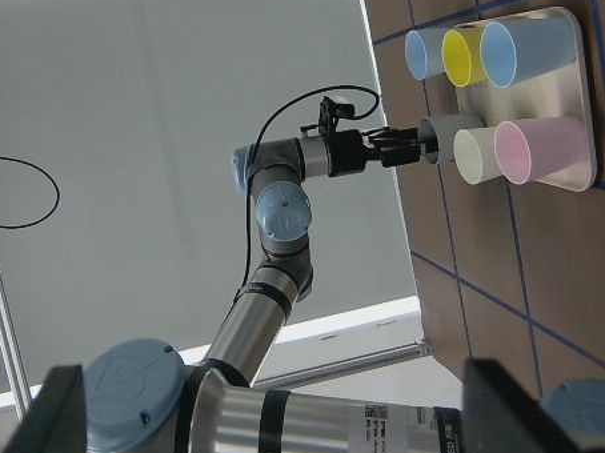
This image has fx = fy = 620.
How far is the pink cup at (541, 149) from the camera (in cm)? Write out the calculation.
Real size ≈ 6.5 cm
Edges: (538, 119), (544, 174)
Size in pixels = √((544 − 538)² + (174 − 119)²) = 55 px
Distance = focal length × real size / size in pixels = 620 × 6.5 / 55 = 73.3 cm
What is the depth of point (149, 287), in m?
1.90
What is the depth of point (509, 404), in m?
0.12
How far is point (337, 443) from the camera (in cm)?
54.4
